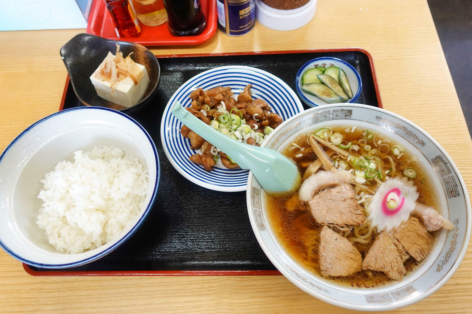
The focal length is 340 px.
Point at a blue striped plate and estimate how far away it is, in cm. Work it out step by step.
Location: (237, 84)
Opposite edges: (177, 170), (268, 72)
Size in pixels = sqrt((268 - 177)^2 + (170 - 72)^2) = 134 px
Real size ≈ 16.9 cm
Distance = focal length * real size / size in pixels = 340 * 16.9 / 134 = 42.9 cm
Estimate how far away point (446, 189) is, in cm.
31.0
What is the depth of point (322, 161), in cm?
35.2
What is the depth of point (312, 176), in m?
0.348
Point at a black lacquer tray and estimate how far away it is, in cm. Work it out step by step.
Location: (193, 207)
Opposite edges: (125, 275), (301, 51)
Size in pixels = sqrt((301 - 125)^2 + (275 - 51)^2) = 285 px
Real size ≈ 32.1 cm
Distance = focal length * real size / size in pixels = 340 * 32.1 / 285 = 38.3 cm
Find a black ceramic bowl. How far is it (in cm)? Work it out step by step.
Location: (90, 60)
Opposite edges: (61, 56), (158, 80)
Size in pixels = sqrt((158 - 61)^2 + (80 - 56)^2) = 100 px
Real size ≈ 13.2 cm
Distance = focal length * real size / size in pixels = 340 * 13.2 / 100 = 44.9 cm
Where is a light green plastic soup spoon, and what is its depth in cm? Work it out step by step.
Location: (246, 155)
Opposite edges: (171, 109), (297, 185)
Size in pixels = sqrt((297 - 171)^2 + (185 - 109)^2) = 147 px
Real size ≈ 14.7 cm
Distance = focal length * real size / size in pixels = 340 * 14.7 / 147 = 34.0 cm
